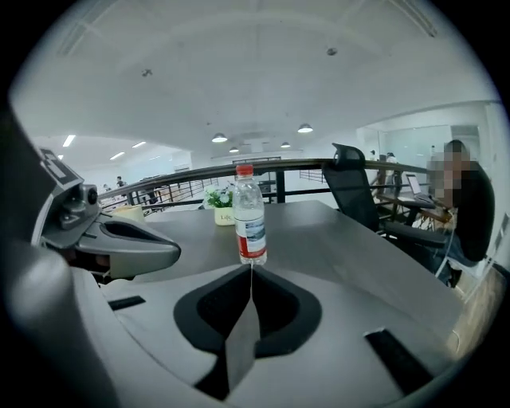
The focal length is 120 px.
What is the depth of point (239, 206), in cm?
20.8
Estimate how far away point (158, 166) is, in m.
4.430
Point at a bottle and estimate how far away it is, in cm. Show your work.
Location: (249, 214)
Endpoints: (233, 215), (263, 214)
Size in the image = √((263 - 233)² + (215 - 214)²) = 30 px
True size ≈ 5.4 cm
Depth = focal length × true size / size in the image = 120 × 5.4 / 30 = 21.6 cm
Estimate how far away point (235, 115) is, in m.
3.487
